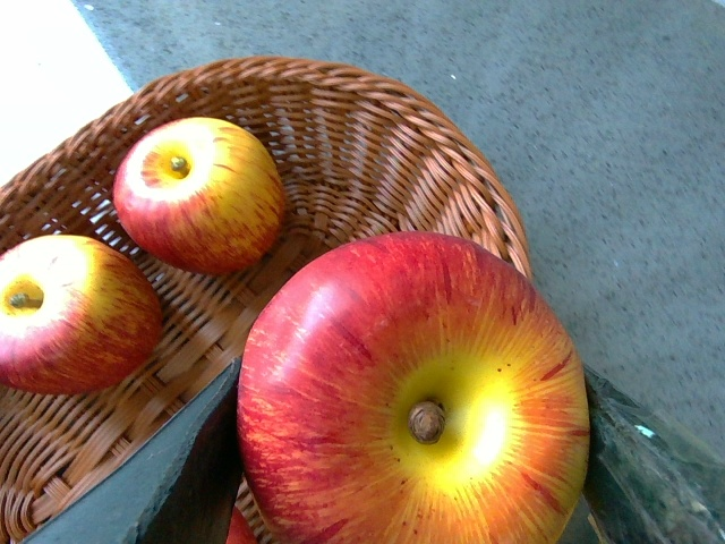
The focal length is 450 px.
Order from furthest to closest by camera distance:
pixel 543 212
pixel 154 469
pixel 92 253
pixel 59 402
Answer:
pixel 543 212 > pixel 59 402 > pixel 92 253 > pixel 154 469

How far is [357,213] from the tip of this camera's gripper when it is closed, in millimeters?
175

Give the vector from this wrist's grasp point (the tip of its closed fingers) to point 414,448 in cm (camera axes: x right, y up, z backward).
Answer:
(0.0, -0.7, 2.5)

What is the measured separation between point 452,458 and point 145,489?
0.048m

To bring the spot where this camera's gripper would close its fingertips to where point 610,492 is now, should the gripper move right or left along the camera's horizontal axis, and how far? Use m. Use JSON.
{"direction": "right", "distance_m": 0.034}

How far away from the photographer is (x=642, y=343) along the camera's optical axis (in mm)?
263

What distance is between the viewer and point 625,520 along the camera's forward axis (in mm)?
74

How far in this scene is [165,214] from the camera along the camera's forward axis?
192mm

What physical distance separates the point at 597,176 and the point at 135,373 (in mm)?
306

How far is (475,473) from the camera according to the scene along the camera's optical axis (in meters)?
0.074

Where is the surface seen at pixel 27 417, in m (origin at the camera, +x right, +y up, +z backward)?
(-0.173, -0.072, -0.231)

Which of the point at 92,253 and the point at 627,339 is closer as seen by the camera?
the point at 92,253

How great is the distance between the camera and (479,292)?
0.077 m

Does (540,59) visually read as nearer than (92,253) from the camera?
No

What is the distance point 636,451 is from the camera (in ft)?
0.235

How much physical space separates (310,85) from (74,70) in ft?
0.663

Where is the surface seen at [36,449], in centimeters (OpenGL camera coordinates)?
(-16.3, -8.6, -22.4)

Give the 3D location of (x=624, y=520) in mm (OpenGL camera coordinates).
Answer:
(44, -41, -75)

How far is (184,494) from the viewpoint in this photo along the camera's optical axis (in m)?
0.067

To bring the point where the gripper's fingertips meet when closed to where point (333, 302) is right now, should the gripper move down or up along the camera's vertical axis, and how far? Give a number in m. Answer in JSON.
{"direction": "up", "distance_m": 0.017}

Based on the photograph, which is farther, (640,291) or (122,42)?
(122,42)

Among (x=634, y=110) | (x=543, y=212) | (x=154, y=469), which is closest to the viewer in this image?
(x=154, y=469)

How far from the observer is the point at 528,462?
0.073m

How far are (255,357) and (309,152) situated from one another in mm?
205

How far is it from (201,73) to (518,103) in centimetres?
21.3

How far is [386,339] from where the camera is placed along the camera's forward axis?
0.239ft

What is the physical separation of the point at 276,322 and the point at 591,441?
6.1 centimetres
